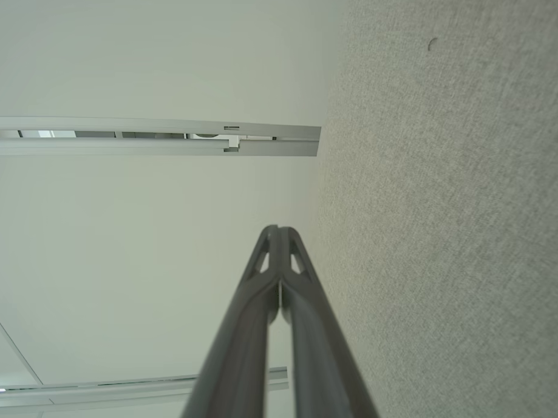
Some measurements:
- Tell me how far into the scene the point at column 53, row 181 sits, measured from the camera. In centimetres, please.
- 46.2 cm
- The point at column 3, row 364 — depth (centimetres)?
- 65.7 cm
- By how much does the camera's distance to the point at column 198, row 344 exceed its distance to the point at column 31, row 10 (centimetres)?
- 33.4 cm
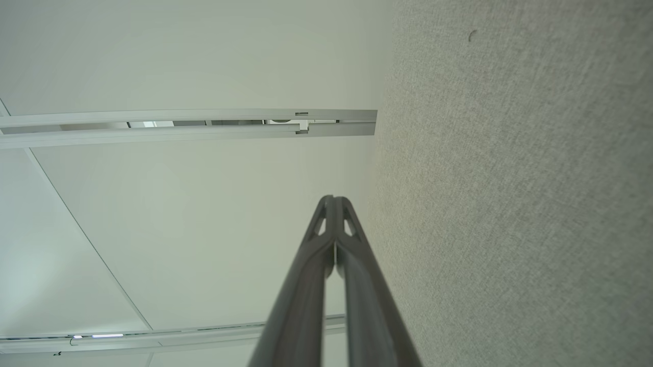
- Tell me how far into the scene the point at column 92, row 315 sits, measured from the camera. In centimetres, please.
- 69.9 cm
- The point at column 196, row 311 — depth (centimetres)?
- 72.8 cm
